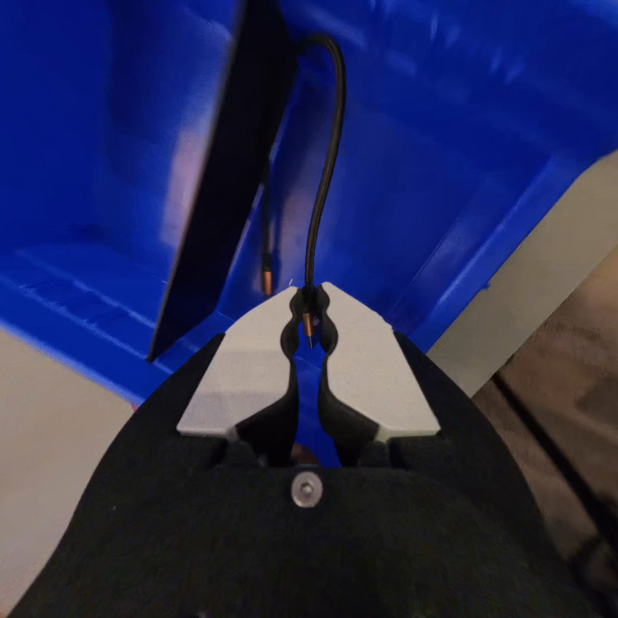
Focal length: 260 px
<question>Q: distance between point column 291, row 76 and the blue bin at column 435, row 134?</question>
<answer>89 millimeters</answer>
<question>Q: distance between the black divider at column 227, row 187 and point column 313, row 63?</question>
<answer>84 millimeters</answer>
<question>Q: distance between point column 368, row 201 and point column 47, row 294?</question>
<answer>224 millimeters</answer>
